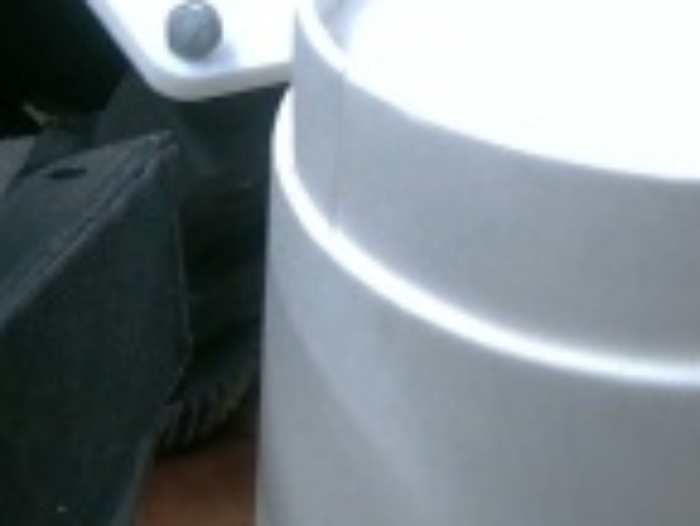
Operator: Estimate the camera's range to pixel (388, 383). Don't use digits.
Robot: seventy-eight millimetres
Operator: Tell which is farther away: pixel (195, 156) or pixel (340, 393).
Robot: pixel (195, 156)
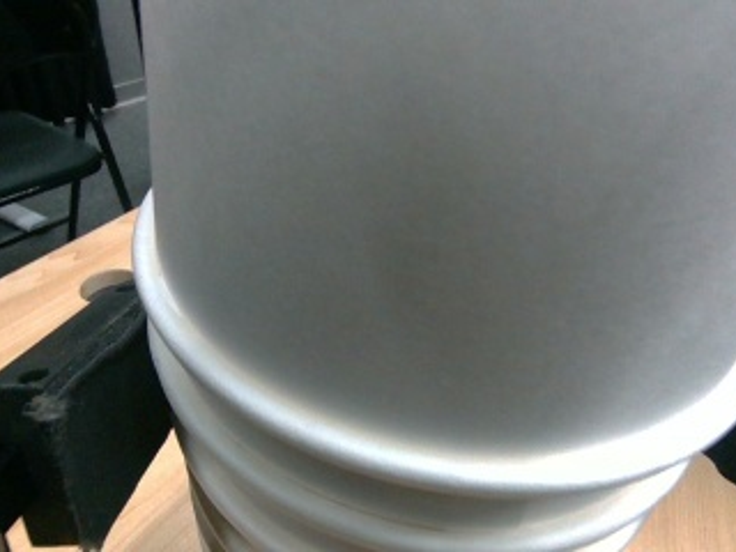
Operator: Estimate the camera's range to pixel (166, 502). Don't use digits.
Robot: two hundred ninety-four millimetres
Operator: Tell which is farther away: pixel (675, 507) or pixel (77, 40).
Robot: pixel (77, 40)
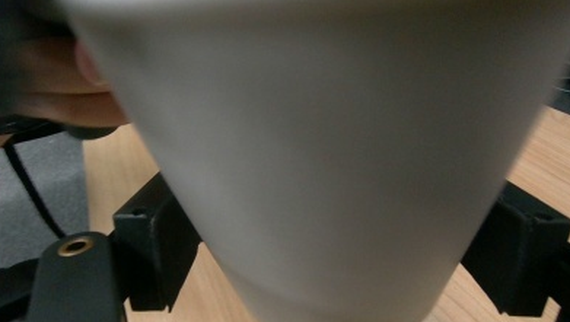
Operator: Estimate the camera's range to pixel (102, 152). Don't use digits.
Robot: four hundred twenty-seven millimetres
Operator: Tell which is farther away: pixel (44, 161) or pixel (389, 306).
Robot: pixel (44, 161)
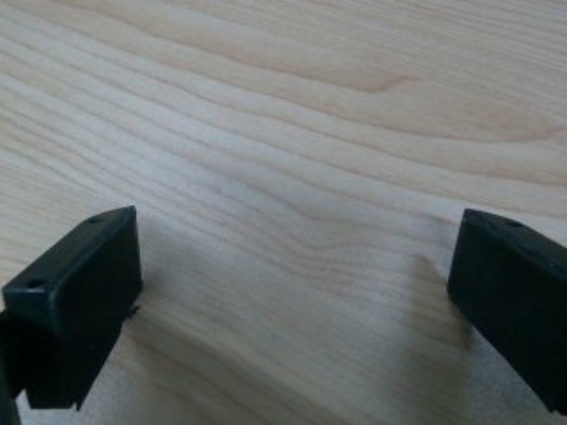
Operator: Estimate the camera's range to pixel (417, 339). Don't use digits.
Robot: ninety-nine millimetres
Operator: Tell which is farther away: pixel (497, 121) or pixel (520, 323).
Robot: pixel (497, 121)
